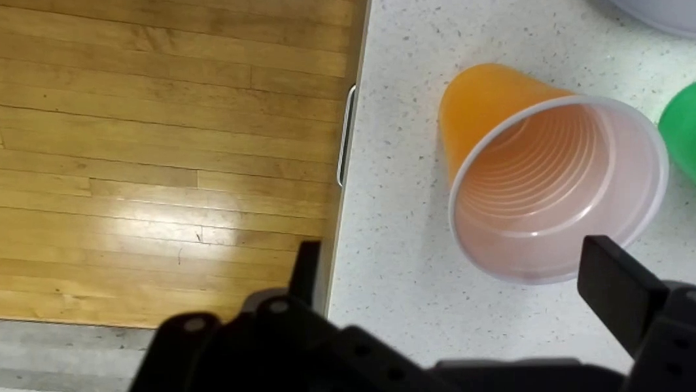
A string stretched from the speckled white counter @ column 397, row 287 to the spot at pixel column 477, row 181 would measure 12.3 cm.
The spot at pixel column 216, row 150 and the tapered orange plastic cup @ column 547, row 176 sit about 106.9 cm from each other.
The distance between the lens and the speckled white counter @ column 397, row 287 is 36.6 cm.
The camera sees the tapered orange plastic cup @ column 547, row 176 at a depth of 27.0 cm.
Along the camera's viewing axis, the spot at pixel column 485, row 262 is 21.0 cm out.
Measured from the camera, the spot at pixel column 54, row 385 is 165.9 cm away.
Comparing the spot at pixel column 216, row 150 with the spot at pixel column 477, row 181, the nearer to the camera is the spot at pixel column 477, row 181.
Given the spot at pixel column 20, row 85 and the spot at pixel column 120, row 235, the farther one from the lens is the spot at pixel column 120, row 235.
